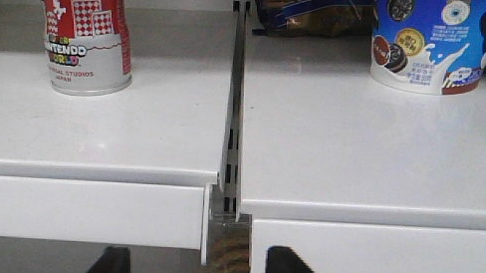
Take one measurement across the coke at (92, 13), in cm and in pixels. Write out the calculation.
Actual span ≈ 4.6 cm
Endpoints: (45, 17), (123, 11)
Span in pixels = sqrt((123 - 45)^2 + (17 - 11)^2) = 78 px
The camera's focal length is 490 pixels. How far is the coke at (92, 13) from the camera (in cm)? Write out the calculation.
Depth = focal length * actual span / span in pixels = 490 * 4.6 / 78 = 28.9 cm
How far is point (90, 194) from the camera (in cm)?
22.2
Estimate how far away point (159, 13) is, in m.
0.509
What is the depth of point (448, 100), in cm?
29.8
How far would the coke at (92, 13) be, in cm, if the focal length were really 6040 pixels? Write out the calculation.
Depth = focal length * actual span / span in pixels = 6040 * 4.6 / 78 = 356.2 cm
